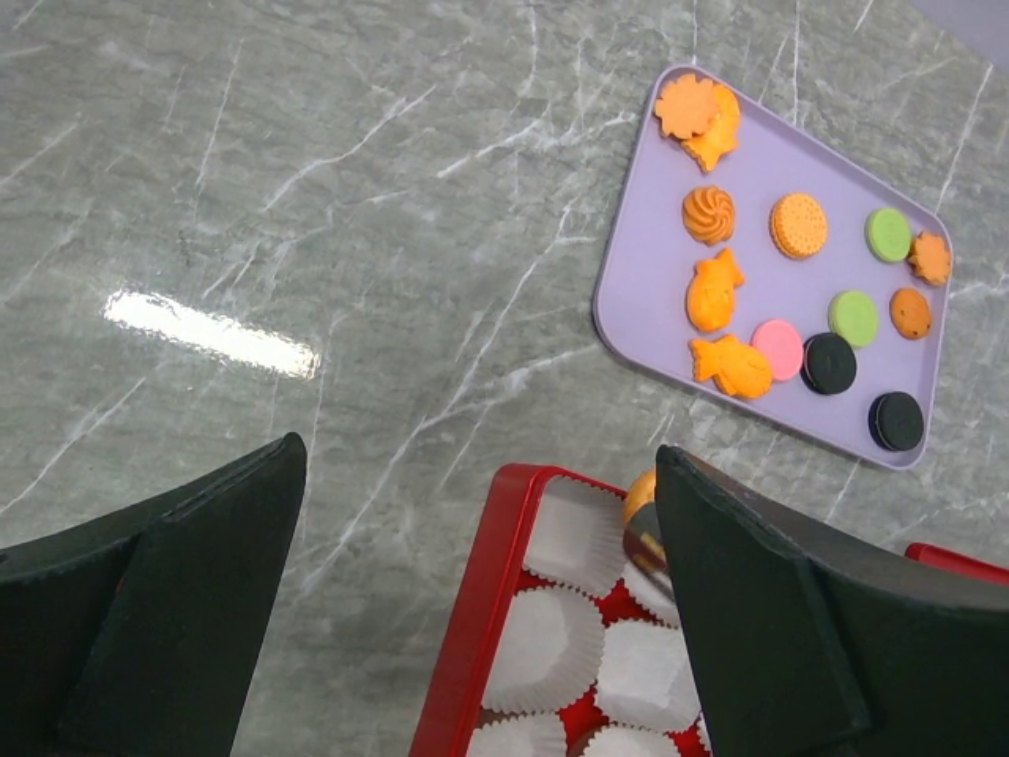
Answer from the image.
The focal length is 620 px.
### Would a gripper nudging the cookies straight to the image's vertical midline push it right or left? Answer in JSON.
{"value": "left"}

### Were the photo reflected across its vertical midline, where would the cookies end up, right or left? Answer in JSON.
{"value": "left"}

